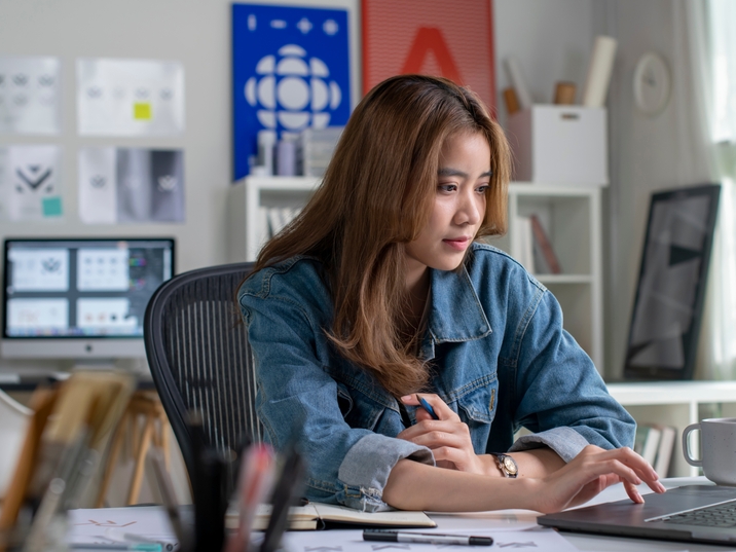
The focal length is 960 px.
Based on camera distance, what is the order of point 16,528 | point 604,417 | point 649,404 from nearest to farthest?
point 16,528, point 604,417, point 649,404

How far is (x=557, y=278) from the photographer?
11.5 ft

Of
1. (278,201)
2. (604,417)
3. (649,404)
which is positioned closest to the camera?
(604,417)

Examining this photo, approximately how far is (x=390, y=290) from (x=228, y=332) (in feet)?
0.95

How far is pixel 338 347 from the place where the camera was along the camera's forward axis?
1289 millimetres

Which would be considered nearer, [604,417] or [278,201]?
[604,417]

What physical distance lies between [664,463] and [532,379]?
5.42ft

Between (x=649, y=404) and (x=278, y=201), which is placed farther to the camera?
(x=278, y=201)

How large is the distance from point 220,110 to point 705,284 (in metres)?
1.82

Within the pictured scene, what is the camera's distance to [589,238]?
3.54 metres

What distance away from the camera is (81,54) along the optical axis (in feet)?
11.3

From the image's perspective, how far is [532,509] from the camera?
101cm

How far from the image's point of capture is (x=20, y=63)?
11.1 feet

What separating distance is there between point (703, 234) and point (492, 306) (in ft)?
6.61

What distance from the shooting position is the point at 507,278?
57.2 inches

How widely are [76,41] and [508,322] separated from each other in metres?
2.54

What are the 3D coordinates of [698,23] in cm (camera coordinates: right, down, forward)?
(114, -88, 330)

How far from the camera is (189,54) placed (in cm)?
353

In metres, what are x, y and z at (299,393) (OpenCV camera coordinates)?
(-0.08, 0.15, 1.19)

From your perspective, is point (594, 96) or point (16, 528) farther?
point (594, 96)

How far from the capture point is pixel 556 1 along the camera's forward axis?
392 cm

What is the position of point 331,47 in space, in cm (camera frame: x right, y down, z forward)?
(-14, -86, 365)

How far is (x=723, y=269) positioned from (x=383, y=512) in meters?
2.41
